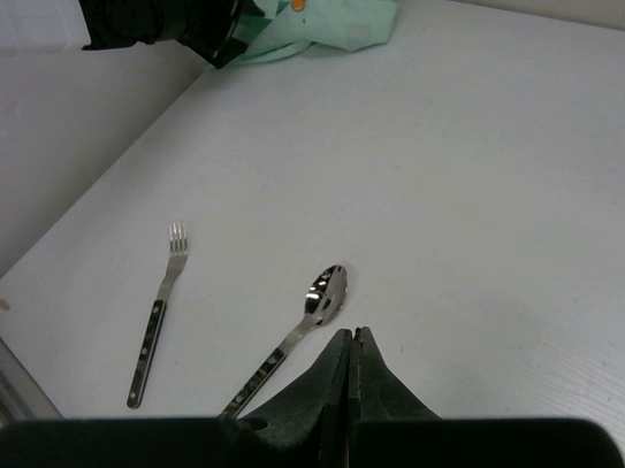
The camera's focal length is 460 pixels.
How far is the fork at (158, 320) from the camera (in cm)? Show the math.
Real size ≈ 22.0 cm
Edge pixels: (138, 406), (182, 222)
Size in pixels = √((182 − 138)² + (406 − 222)²) = 189 px
Distance = focal length × real size ÷ size in pixels = 460 × 22.0 ÷ 189 = 53.5 cm
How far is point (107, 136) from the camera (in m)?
0.651
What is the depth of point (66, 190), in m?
0.639
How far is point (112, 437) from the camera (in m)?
0.033
